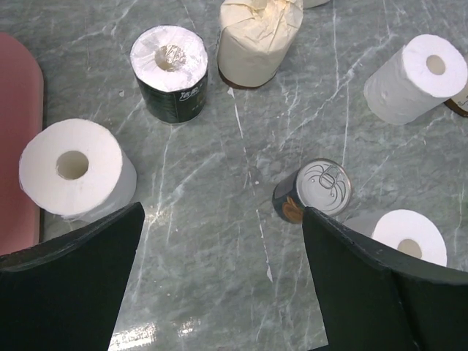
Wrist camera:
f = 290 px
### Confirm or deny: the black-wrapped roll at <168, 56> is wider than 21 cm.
no

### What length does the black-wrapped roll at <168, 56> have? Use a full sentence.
Taking its longest dimension, the black-wrapped roll at <168, 56> measures about 13.2 cm.

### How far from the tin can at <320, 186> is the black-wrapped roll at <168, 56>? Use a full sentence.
distance from the black-wrapped roll at <168, 56> to the tin can at <320, 186> is roughly 25.4 cm

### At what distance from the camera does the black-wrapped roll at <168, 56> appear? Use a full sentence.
The camera sees the black-wrapped roll at <168, 56> at a depth of 36.7 cm.

